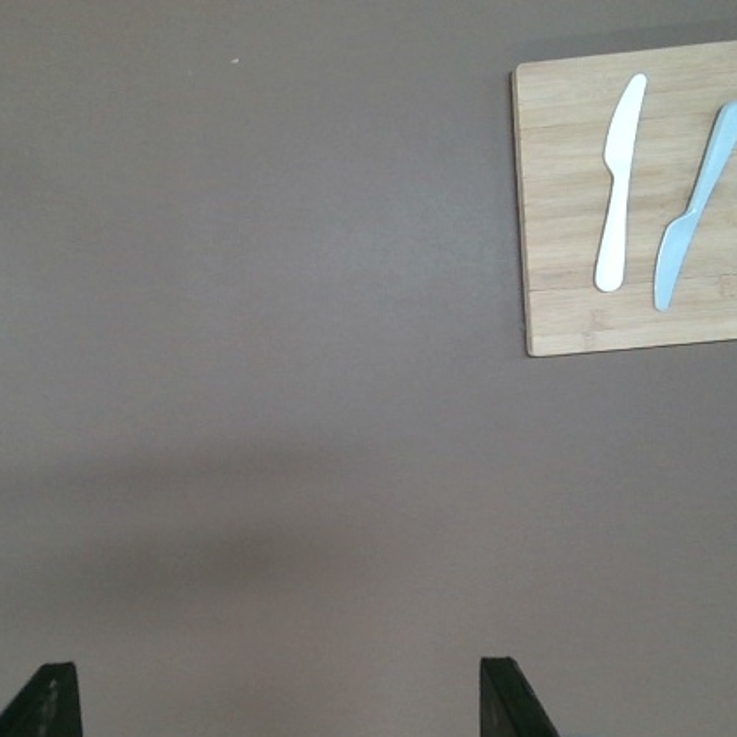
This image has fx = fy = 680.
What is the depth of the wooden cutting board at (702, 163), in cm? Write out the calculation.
Actual span ≈ 23.9 cm
Edges: (692, 46), (718, 339)
Span in pixels = sqrt((718 - 692)^2 + (339 - 46)^2) = 294 px
Distance from the camera = focal length * actual span / span in pixels = 680 * 23.9 / 294 = 55.3 cm
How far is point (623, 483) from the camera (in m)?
0.603
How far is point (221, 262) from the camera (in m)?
0.588
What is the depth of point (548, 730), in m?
0.117
